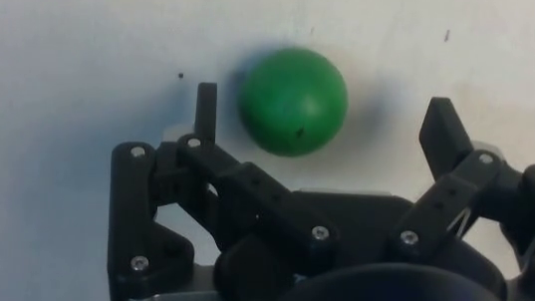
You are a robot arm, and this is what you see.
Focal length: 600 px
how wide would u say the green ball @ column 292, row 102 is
1.7 inches
